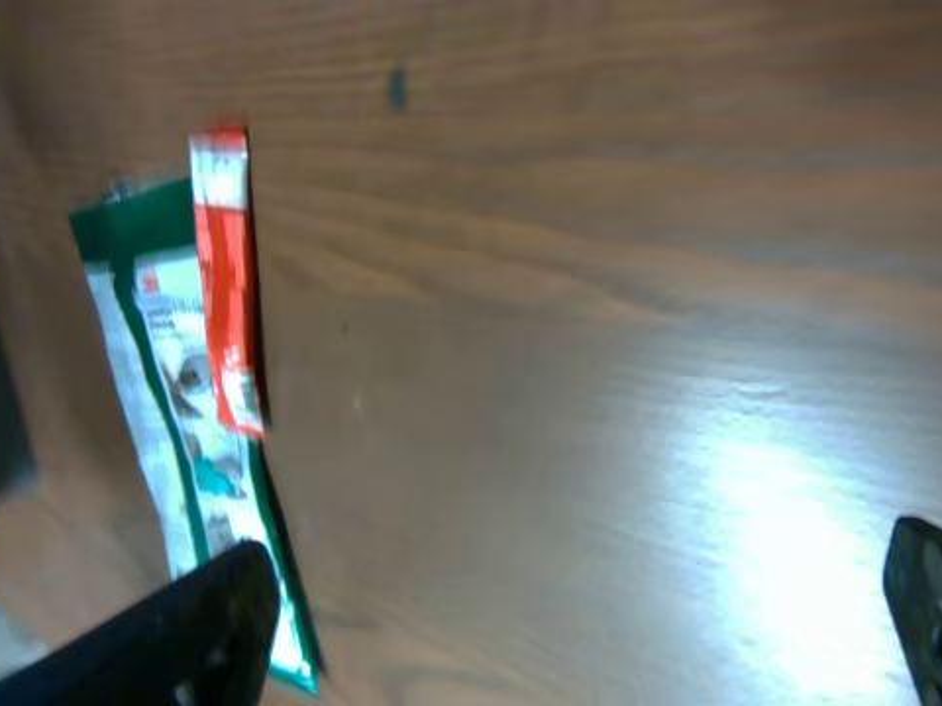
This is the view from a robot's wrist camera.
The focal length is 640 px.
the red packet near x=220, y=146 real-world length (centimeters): 14.9
